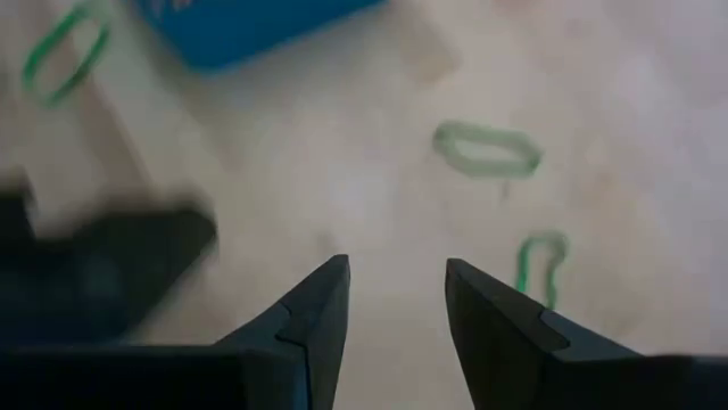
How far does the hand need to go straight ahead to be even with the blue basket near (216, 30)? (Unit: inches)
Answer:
5.7
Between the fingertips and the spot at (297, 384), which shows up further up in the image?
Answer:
the fingertips
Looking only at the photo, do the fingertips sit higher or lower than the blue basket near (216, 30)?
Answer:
lower
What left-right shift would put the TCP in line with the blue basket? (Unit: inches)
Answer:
left: 3.9
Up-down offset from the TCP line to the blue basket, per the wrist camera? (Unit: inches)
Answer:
up: 3.1
